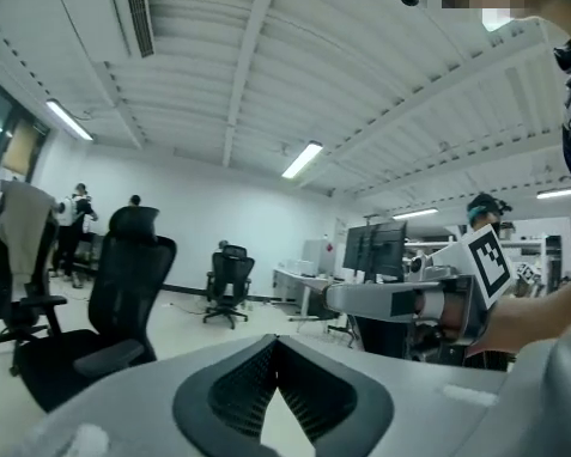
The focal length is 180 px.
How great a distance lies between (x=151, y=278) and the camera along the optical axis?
65.0 centimetres

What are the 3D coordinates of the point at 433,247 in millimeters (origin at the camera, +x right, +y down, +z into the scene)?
(3534, 368, 3664)

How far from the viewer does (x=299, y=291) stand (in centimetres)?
356.3

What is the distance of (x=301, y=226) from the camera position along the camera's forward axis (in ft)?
13.304

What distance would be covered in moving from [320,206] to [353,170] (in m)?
1.219

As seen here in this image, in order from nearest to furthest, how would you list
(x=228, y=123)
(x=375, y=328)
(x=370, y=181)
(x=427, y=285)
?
(x=427, y=285) < (x=375, y=328) < (x=228, y=123) < (x=370, y=181)

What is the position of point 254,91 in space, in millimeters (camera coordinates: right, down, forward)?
(-351, -1684, 1932)

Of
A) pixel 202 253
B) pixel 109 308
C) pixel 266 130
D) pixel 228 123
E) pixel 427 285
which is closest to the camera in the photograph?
pixel 427 285

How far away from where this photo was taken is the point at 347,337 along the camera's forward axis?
86.60 inches

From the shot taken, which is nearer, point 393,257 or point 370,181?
point 393,257

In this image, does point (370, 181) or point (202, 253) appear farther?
point (370, 181)

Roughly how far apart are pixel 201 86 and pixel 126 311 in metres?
2.521

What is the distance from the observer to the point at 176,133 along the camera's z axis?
2820mm

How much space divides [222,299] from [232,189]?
2.312 meters

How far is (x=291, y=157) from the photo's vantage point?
3381 millimetres

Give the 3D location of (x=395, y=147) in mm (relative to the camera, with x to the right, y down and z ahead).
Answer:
(1692, -1262, 2489)

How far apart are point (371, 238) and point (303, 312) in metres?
1.588

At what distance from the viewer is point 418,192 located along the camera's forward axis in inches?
138.47

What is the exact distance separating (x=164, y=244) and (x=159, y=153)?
352.2 centimetres

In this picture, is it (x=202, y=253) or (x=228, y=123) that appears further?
(x=202, y=253)

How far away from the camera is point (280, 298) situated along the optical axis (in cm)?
368.6

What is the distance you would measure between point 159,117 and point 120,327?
3.197 meters

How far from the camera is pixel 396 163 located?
286.6 centimetres
